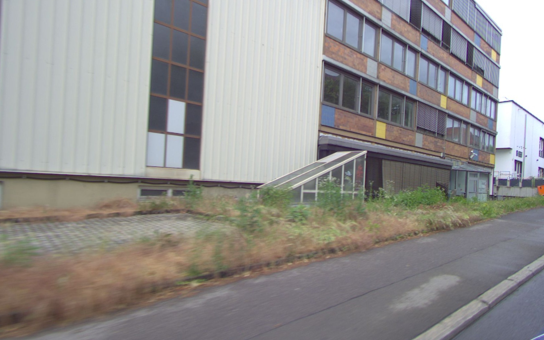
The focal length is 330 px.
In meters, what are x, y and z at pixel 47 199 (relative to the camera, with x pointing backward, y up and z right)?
(-9.25, -0.81, -6.27)

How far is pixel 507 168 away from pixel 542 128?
13.6 metres

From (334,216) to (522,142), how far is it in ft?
141

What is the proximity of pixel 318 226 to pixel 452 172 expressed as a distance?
22266 millimetres

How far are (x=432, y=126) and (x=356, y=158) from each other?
16681 mm

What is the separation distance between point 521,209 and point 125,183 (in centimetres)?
1570

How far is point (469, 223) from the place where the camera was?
9.46 metres

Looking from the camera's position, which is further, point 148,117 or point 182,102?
point 182,102

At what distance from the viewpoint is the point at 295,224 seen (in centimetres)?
609

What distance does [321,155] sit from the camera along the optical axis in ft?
53.8

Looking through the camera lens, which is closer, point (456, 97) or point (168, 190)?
point (168, 190)

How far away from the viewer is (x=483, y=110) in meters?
31.3

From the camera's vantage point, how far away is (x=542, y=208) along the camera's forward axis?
590 inches

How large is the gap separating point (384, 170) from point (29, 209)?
16.6m

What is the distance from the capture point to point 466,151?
28615mm

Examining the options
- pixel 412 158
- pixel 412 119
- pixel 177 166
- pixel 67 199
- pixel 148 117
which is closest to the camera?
pixel 67 199

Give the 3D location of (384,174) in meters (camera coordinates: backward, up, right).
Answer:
(-19.21, -0.26, 6.49)

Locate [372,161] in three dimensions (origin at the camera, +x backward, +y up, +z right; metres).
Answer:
(-19.18, 0.45, 5.75)

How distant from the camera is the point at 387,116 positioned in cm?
2470

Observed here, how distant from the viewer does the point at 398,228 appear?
748 cm

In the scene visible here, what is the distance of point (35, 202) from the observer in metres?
9.07

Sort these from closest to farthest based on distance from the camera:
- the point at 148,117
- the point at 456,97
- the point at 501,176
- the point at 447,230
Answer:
the point at 447,230 < the point at 148,117 < the point at 456,97 < the point at 501,176

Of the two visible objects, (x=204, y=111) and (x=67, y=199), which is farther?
(x=204, y=111)
